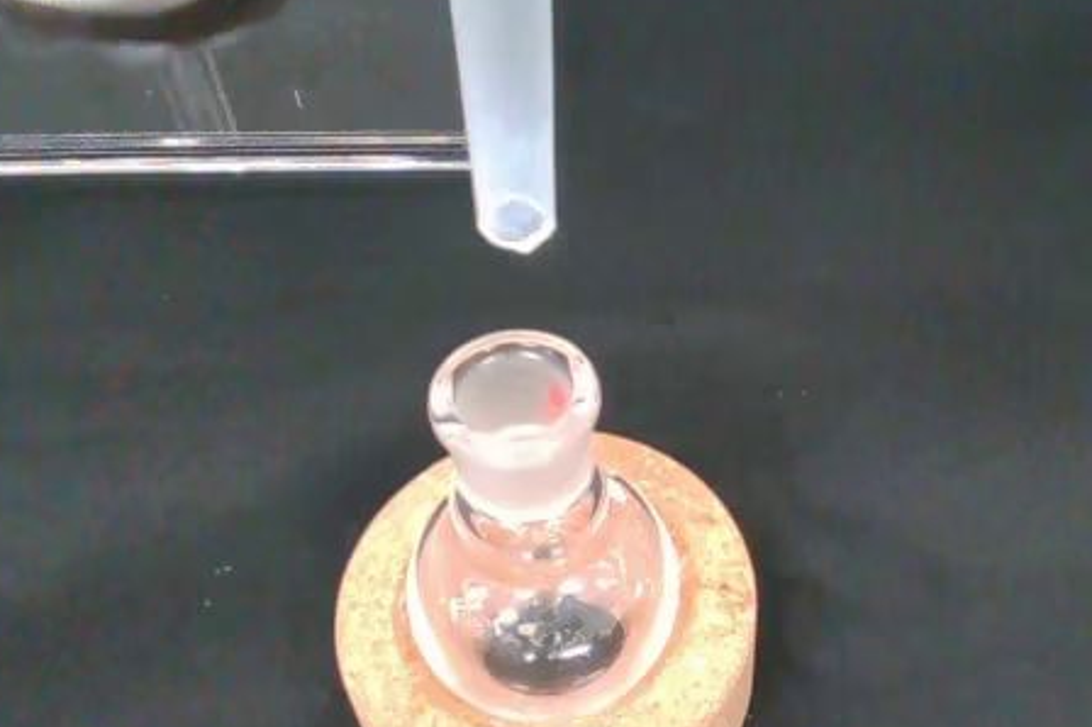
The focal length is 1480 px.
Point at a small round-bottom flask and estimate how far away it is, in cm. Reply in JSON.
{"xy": [544, 569], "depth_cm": 25.3}
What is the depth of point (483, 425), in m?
0.227
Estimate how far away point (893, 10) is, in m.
0.436
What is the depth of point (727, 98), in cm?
41.1
